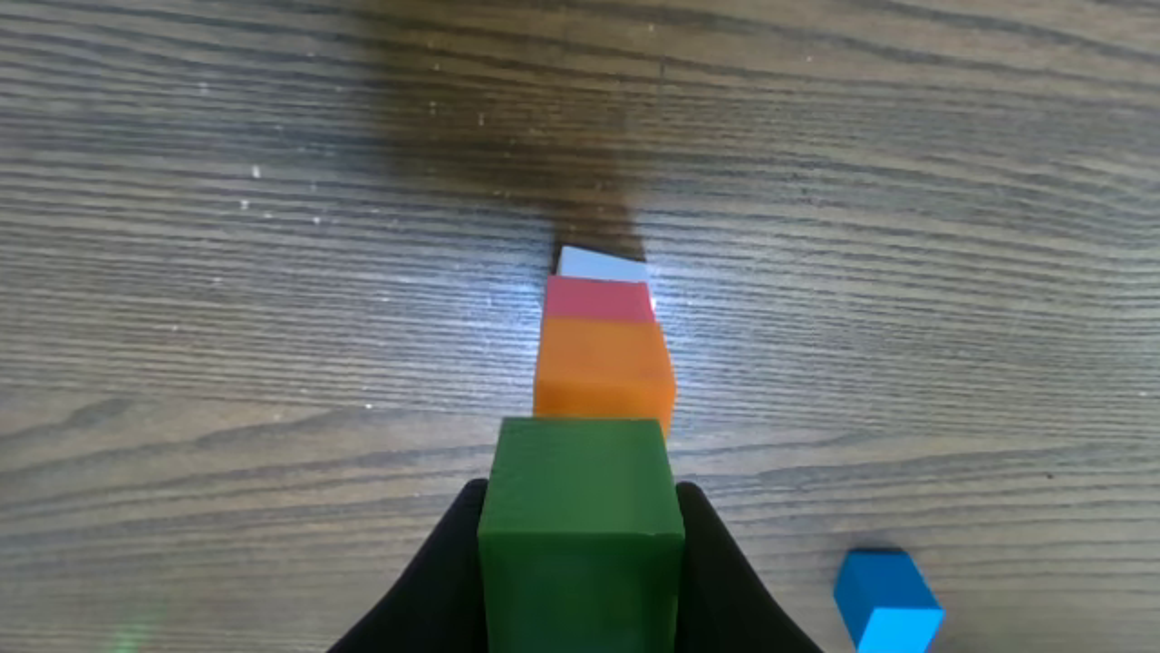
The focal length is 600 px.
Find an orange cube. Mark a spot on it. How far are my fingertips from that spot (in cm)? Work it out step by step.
Where the fingertips would meet: pixel (579, 515), depth: about 9.9 cm
Orange cube: pixel (604, 370), depth: about 11.0 cm
Ahead = object depth - fingertip depth = 11.0 - 9.9 = 1.1 cm
Right of the fingertips: about 0.5 cm
Down from the fingertips: about -2.3 cm
Distance = sqrt(ahead^2 + right^2 + down^2) = sqrt(1.1^2 + 0.5^2 + (-2.3)^2) = 2.6 cm
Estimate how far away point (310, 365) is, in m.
0.19
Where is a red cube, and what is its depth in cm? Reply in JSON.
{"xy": [602, 302], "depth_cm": 13.7}
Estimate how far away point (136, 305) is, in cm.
18.3
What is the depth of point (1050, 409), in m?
0.20
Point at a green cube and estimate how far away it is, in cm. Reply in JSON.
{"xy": [580, 526], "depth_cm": 7.8}
